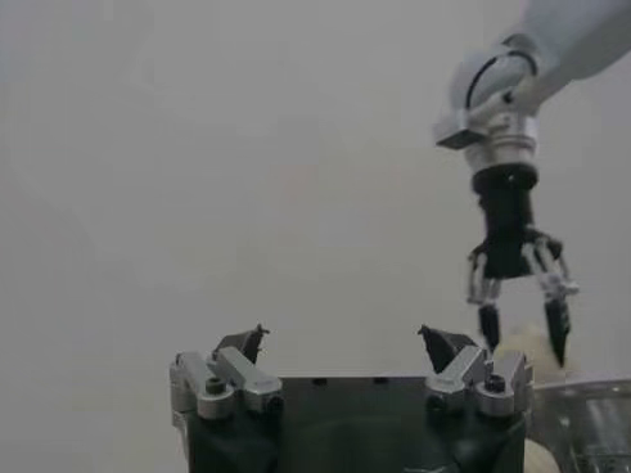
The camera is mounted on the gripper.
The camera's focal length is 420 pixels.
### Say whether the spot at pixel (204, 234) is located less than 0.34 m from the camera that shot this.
No

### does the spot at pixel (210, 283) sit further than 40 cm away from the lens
Yes

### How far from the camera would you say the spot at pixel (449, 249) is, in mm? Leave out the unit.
752

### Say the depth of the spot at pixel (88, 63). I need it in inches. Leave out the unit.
26.3

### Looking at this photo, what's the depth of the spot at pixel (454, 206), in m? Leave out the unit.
0.757

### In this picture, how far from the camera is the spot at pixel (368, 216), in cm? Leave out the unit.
73.1

